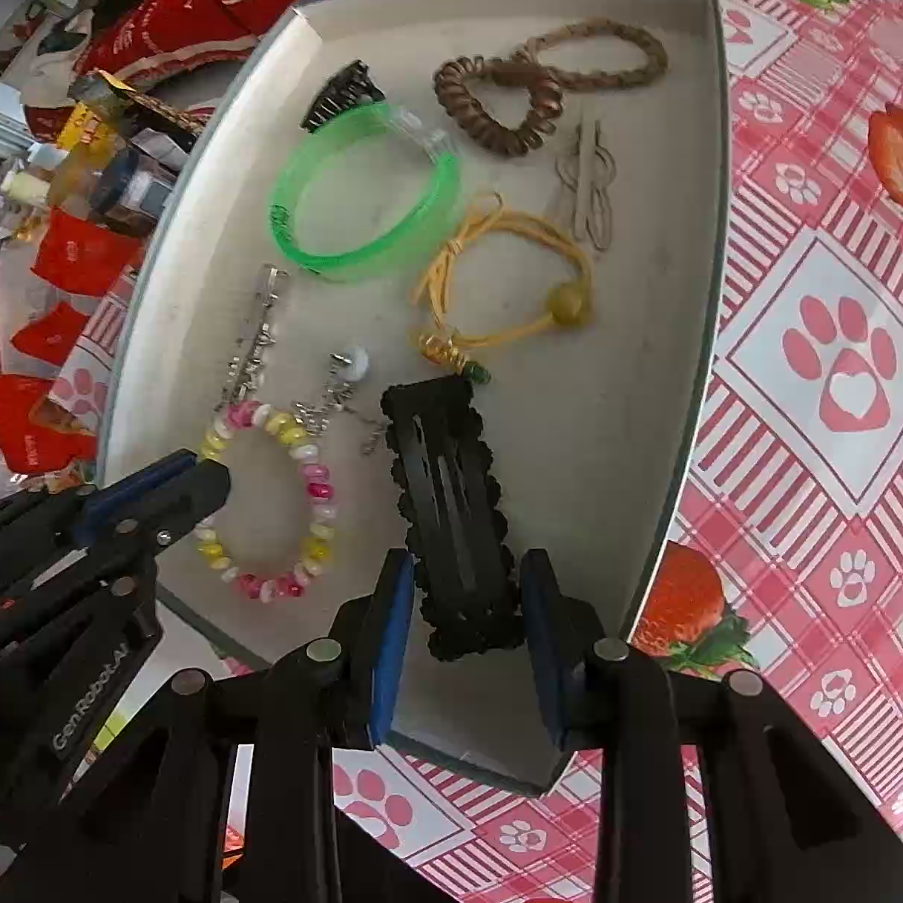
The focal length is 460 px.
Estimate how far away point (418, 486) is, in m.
0.13
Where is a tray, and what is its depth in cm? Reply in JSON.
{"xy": [589, 414], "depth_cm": 12.6}
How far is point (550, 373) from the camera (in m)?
0.13
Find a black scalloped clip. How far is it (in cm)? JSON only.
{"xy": [449, 498], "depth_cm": 12.8}
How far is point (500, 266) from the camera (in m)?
0.14
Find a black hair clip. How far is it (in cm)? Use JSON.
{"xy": [350, 89], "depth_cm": 14.2}
